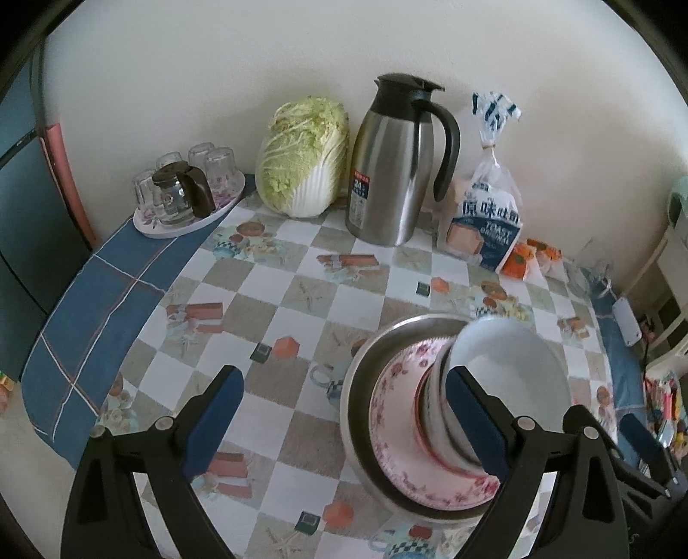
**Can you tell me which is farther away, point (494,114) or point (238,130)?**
point (238,130)

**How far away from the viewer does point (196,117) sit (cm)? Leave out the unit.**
46.3

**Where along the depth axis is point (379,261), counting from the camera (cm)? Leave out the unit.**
41.5

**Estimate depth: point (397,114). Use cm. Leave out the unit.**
28.9

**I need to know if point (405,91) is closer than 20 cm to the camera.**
No

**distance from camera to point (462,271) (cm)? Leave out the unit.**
41.6

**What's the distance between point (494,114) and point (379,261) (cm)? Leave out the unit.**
31.6

